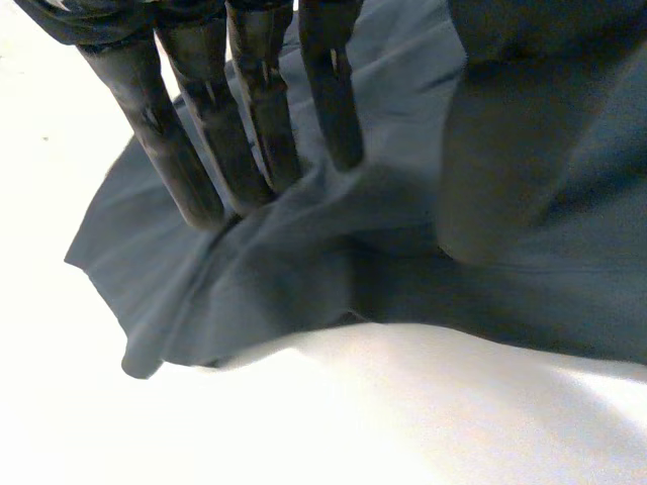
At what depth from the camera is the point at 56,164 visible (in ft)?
2.156

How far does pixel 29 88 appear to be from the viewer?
60.6cm

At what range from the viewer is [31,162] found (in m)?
0.637

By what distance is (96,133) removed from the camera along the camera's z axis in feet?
2.212

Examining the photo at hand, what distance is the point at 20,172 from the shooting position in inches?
24.99

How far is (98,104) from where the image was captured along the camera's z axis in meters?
0.661

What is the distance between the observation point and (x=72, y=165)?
66.7 centimetres
